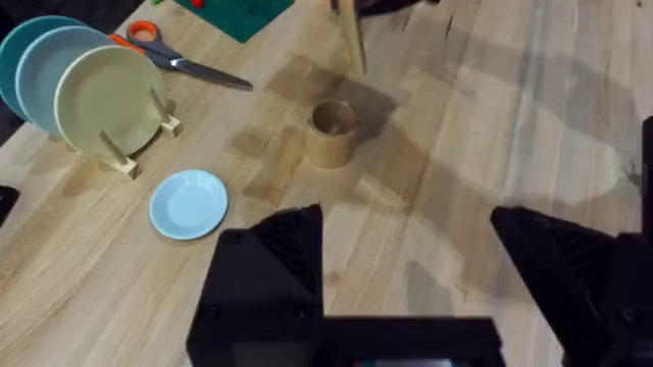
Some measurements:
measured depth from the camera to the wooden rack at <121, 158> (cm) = 39
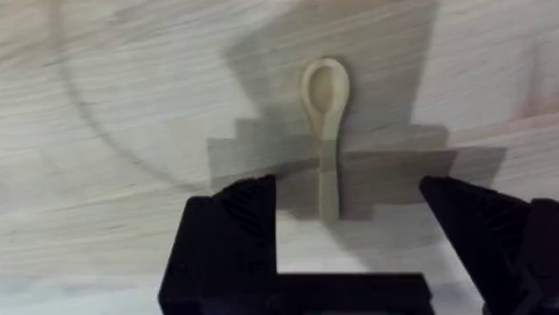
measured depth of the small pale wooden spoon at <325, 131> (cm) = 19
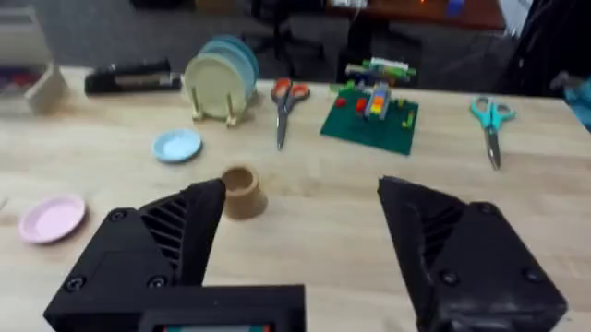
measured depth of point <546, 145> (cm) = 60
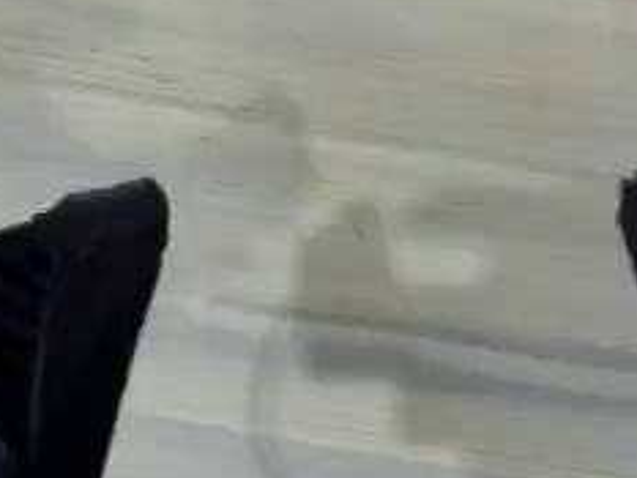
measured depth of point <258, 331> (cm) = 49
